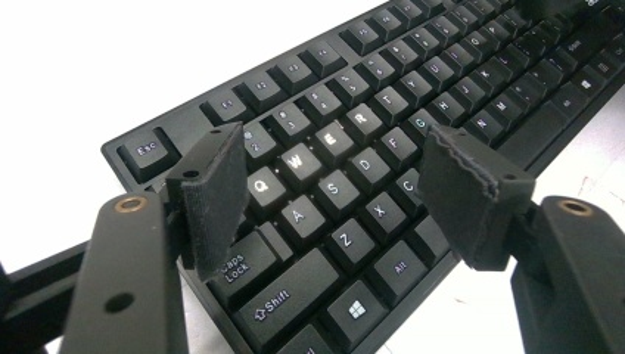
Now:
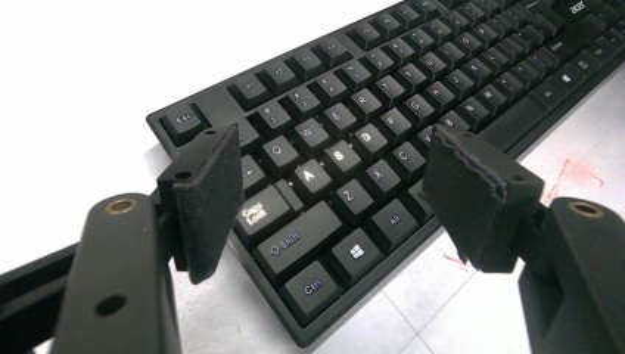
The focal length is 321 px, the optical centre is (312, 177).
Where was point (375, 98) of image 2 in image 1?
[374, 114]
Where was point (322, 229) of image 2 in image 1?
[315, 283]
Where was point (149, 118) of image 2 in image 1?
[105, 148]
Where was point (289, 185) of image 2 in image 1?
[276, 229]
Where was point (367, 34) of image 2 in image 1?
[364, 36]
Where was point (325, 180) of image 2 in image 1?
[317, 221]
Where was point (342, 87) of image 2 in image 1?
[336, 103]
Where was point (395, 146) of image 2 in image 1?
[399, 174]
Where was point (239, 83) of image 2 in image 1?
[214, 100]
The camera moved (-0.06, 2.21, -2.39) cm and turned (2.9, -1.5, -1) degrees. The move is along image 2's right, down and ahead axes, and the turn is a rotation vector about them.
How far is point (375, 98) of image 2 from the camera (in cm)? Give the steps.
In image 1: (374, 114)
Lens distortion: small
With the camera's turn undone = (374, 114) rotated by (-2.9, 1.5, 1) degrees = (383, 132)
Shift in y = 132 - 98 = 34 px
Pixels from centre = 132 - 177 = -45 px
Depth = (focal length * move down - pixels from centre * move ahead) / shift = (321 * 2.21 - (-45) * (-2.39)) / 34 = (709.41 - 107.55) / 34 = 601.86 / 34 = 17.7 cm
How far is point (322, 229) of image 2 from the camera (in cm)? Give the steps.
In image 1: (315, 283)
Lens distortion: small
With the camera's turn undone = (315, 283) rotated by (-2.9, 1.5, 1) degrees = (322, 302)
Shift in y = 302 - 229 = 73 px
Pixels from centre = 302 - 177 = 125 px
Depth = (focal length * move down - pixels from centre * move ahead) / shift = (321 * 2.21 - 125 * (-2.39)) / 73 = (709.41 - (-298.75)) / 73 = 1008.16 / 73 = 13.8 cm
